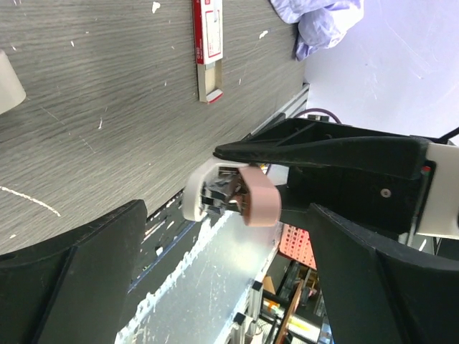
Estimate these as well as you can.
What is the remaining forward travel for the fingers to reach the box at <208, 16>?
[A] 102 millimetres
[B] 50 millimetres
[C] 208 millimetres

[C]

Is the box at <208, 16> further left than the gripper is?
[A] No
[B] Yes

[B]

